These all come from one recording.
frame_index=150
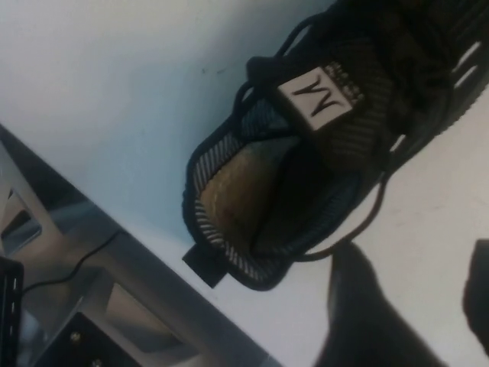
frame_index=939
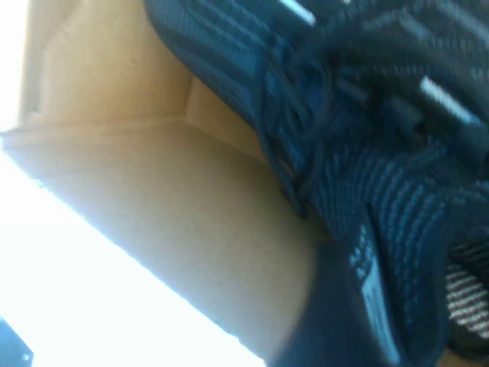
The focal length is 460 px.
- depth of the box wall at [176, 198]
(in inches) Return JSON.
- {"result_in": 7.8}
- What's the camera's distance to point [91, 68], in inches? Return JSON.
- {"result_in": 8.5}
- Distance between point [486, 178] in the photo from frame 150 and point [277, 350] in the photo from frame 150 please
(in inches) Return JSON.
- {"result_in": 7.0}
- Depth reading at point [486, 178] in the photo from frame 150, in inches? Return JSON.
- {"result_in": 11.5}
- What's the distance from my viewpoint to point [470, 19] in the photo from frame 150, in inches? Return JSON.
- {"result_in": 9.4}
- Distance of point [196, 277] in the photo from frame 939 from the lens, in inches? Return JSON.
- {"result_in": 6.1}
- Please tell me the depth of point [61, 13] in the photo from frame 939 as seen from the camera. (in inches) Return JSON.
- {"result_in": 7.6}
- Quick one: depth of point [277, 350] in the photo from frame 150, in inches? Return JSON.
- {"result_in": 12.6}
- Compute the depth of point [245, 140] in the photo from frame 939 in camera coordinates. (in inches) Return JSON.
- {"result_in": 10.6}
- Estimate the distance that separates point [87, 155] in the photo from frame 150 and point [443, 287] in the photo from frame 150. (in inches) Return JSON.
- {"result_in": 10.1}
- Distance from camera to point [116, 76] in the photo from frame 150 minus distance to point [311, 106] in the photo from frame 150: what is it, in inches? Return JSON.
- {"result_in": 3.8}
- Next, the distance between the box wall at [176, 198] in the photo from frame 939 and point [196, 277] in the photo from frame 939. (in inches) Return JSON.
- {"result_in": 2.0}
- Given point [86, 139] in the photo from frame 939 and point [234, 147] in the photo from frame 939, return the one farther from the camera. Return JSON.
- {"result": "point [234, 147] in the photo from frame 939"}
